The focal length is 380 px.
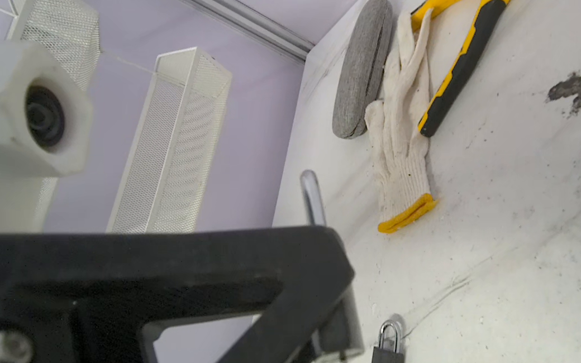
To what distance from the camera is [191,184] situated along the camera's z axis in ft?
1.792

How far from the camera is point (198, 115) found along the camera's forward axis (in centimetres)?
55.2

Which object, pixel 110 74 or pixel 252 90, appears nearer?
pixel 110 74

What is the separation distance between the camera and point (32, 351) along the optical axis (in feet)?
0.253

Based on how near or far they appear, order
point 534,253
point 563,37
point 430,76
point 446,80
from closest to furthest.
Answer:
point 534,253 → point 563,37 → point 446,80 → point 430,76

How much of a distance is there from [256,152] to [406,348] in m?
0.506

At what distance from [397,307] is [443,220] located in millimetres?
80

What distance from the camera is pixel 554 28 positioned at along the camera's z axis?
0.231m

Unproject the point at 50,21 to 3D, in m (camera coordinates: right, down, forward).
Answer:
(-0.269, -0.170, 0.518)

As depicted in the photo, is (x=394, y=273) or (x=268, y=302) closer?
(x=268, y=302)

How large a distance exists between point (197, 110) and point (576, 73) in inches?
17.76

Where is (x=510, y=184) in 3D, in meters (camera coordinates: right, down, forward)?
(0.147, 0.001, 0.229)

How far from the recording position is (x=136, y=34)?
27.23 inches

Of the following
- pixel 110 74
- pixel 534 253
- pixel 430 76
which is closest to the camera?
pixel 534 253

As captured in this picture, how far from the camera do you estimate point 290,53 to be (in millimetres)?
784

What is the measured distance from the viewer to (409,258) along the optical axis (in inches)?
11.95

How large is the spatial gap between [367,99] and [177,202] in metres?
0.275

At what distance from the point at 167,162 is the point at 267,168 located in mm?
247

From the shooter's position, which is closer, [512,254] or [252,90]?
[512,254]

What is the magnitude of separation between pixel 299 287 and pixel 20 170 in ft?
0.322

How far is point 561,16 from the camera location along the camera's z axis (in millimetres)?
229

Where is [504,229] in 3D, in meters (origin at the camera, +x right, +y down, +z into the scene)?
(0.140, 0.029, 0.223)

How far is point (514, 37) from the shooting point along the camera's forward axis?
0.263m
